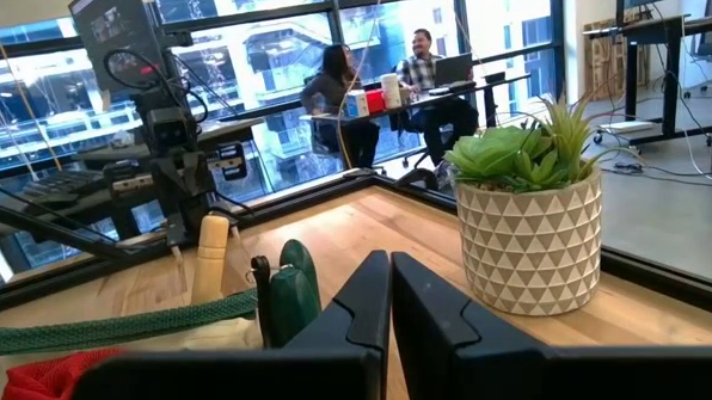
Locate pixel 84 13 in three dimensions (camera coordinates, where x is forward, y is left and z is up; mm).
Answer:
(1370, 971, 666)

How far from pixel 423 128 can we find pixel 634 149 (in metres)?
1.786

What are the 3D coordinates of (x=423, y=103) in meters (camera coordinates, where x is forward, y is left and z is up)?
(2.851, -0.498, 0.713)

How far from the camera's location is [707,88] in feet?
10.101

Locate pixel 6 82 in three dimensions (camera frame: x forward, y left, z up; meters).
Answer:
(2.744, 2.495, 0.836)

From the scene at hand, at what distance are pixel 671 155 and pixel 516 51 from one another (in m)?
1.901

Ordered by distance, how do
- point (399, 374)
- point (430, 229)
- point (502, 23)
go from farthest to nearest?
1. point (502, 23)
2. point (430, 229)
3. point (399, 374)

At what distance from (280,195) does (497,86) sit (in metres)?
2.874

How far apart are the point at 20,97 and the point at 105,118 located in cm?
54.5

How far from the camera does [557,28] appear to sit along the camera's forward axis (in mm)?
4244

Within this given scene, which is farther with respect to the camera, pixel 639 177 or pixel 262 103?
pixel 262 103

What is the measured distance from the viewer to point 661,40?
2916mm

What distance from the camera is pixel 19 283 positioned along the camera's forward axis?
0.638m

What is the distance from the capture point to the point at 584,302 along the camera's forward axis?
35.6 cm

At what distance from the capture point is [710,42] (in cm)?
276.2

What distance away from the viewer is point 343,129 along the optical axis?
108.62 inches

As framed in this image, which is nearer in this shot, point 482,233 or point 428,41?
point 482,233

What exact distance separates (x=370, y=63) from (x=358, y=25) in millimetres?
353

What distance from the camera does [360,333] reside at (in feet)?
0.202

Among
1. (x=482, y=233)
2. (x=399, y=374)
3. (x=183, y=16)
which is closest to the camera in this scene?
(x=399, y=374)

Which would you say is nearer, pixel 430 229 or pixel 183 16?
pixel 430 229

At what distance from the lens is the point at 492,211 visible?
1.122 ft

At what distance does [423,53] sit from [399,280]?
3.672 m
